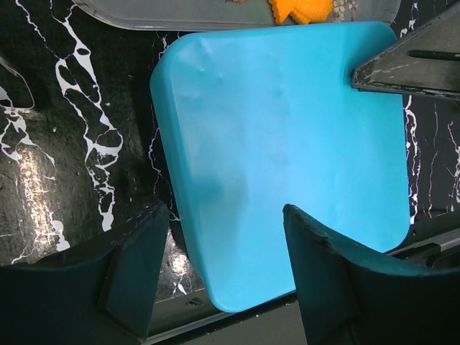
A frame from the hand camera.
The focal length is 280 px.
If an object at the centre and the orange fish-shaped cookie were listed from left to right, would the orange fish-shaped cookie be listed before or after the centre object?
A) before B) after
B) after
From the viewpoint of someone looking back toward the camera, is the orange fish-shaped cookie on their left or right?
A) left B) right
A) left
